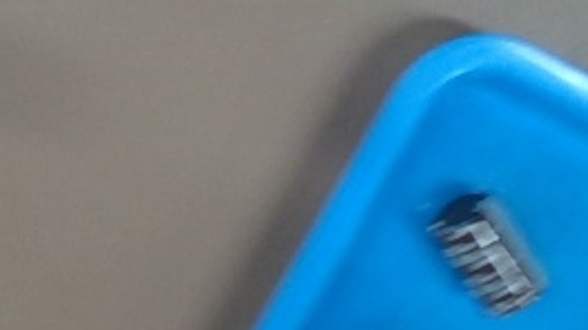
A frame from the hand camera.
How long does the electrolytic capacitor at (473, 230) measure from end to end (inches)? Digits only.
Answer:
2.1
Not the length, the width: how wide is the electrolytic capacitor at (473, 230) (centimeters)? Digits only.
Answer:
2.9
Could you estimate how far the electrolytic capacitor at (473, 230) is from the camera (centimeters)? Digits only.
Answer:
35.2
